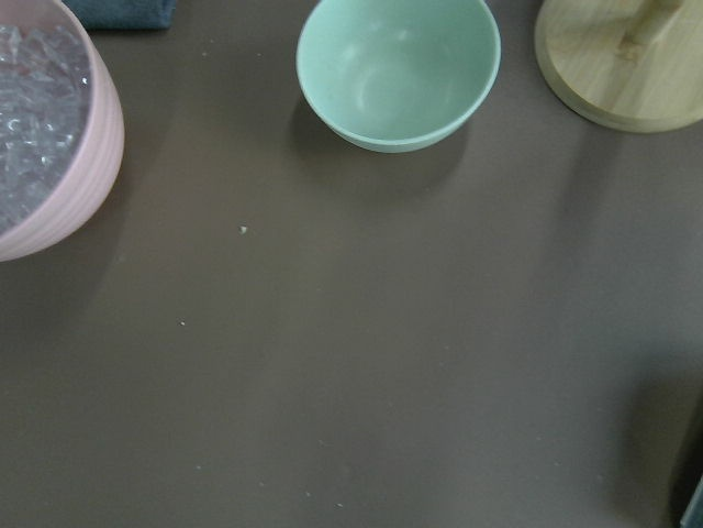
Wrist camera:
| lens-to-spot at <170, 374> distance (meters) | 0.37 |
| further back: the spot at <192, 32> or the spot at <8, 129> | spot at <192, 32> |
| the spot at <102, 152> or the spot at <370, 56> farther away | spot at <370, 56> |
| the spot at <40, 19> camera range (meters) | 0.36 |
| the spot at <370, 56> to the spot at <8, 129> dist (meters) | 0.27 |
| viewer distance to the spot at <591, 84> (meters) | 0.36 |
| dist the spot at <40, 19> to the spot at <102, 152> (meters) | 0.12 |
